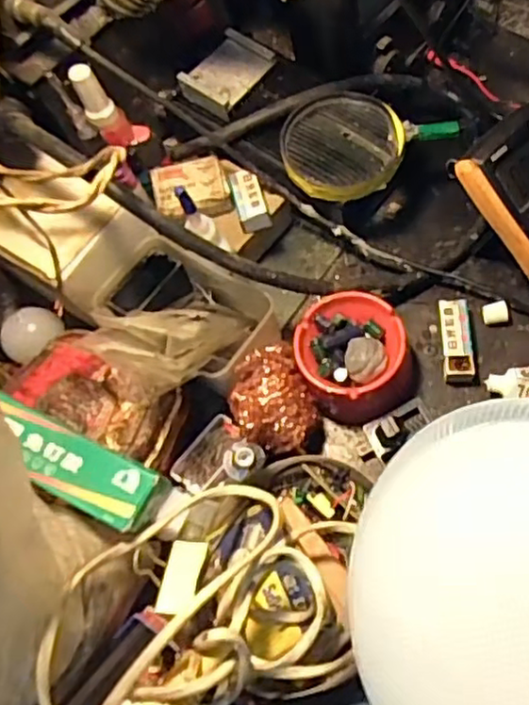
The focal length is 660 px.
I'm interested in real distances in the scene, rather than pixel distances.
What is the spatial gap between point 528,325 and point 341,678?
0.276 metres

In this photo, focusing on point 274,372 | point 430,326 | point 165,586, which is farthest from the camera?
point 430,326

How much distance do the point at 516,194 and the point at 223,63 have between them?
0.275 meters

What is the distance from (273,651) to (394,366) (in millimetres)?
187

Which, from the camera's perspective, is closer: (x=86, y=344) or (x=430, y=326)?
(x=86, y=344)

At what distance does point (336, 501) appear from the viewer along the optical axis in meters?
0.425

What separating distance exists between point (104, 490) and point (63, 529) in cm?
2.8

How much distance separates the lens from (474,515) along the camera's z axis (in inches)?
11.73

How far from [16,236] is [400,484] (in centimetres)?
32.8

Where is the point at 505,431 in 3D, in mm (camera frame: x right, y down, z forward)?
(111, 35, 291)

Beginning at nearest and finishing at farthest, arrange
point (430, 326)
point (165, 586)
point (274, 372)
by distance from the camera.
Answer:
point (165, 586), point (274, 372), point (430, 326)

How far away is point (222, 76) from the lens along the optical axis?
0.539 metres

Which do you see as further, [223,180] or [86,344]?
[223,180]

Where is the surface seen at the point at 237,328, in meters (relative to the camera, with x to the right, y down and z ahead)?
(-0.016, -0.020, 0.492)

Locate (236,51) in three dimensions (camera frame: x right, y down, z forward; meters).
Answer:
(-0.022, -0.255, 0.548)

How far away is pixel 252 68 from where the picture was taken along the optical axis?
21.10 inches

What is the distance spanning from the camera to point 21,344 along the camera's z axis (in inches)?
20.36

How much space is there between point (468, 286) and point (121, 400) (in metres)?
0.267

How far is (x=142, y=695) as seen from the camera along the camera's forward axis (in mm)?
342

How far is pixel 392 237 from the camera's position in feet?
1.780

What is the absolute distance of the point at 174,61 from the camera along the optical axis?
1.883ft

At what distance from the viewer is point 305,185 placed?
1.596 feet
